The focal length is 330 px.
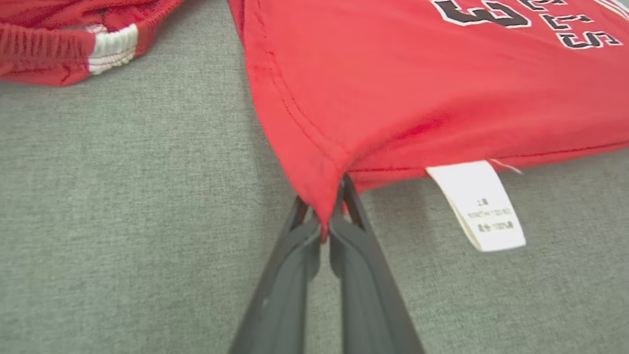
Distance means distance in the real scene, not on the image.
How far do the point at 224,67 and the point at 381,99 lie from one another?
8.1 centimetres

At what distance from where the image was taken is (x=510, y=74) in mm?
182

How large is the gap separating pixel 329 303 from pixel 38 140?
0.440 ft

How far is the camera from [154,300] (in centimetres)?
11.9

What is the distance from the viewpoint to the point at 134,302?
11.7cm

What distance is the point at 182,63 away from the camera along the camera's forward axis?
16.0cm

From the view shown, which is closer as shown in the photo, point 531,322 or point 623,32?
point 531,322

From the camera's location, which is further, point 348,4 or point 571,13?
point 571,13

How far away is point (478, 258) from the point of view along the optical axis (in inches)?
5.73

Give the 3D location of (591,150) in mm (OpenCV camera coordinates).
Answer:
(155, -14, 176)

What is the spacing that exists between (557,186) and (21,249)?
23.8 centimetres

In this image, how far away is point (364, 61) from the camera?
6.63 inches

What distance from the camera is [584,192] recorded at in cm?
17.1

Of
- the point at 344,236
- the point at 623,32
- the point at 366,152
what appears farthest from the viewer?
the point at 623,32

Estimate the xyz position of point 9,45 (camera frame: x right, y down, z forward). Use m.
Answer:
(-0.115, -0.049, 0.115)

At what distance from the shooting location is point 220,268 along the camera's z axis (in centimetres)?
12.6

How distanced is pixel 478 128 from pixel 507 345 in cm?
9.4

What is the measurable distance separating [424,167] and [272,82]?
0.261 ft

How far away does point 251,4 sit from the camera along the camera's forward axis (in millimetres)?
181

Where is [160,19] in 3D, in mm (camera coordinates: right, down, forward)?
(-75, -76, 151)

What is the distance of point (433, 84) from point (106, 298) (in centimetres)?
16.6

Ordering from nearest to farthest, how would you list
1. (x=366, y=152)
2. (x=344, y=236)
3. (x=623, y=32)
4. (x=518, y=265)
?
(x=344, y=236) < (x=366, y=152) < (x=518, y=265) < (x=623, y=32)

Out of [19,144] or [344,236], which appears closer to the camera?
[344,236]
